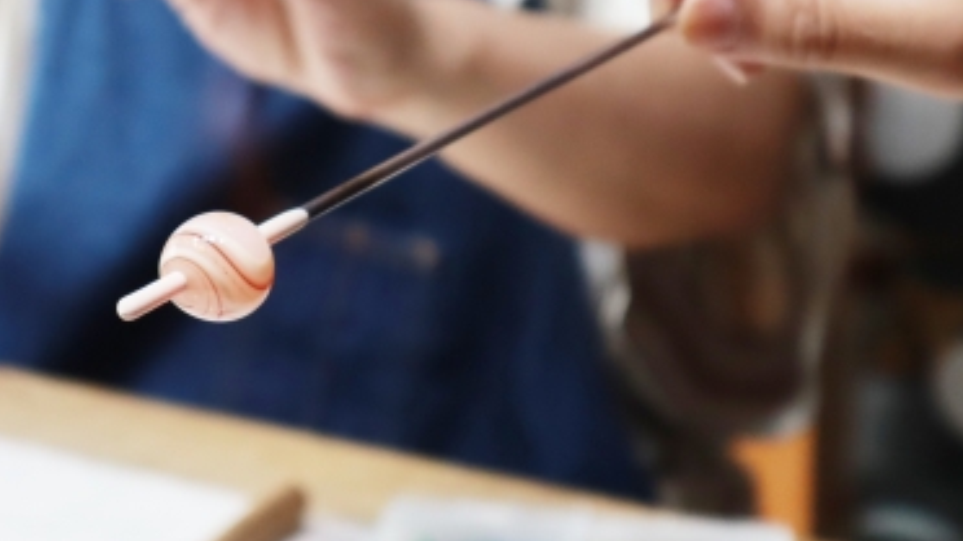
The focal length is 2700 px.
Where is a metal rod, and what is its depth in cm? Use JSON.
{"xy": [477, 122], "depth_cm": 69.6}
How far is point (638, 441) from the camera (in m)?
1.246
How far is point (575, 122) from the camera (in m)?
1.000
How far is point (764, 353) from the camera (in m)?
1.244
